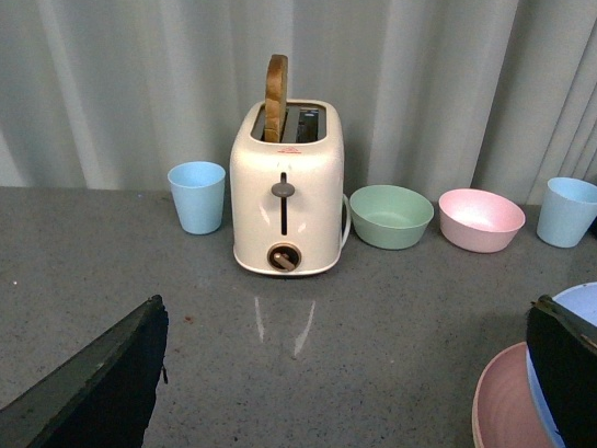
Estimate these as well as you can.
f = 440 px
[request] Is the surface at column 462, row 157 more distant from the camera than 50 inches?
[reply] nope
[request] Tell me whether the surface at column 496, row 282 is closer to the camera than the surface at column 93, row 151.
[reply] yep
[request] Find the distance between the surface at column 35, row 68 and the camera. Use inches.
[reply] 25.8 inches
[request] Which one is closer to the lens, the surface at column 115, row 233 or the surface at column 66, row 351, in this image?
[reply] the surface at column 66, row 351
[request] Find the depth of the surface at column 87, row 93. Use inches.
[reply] 25.1 inches
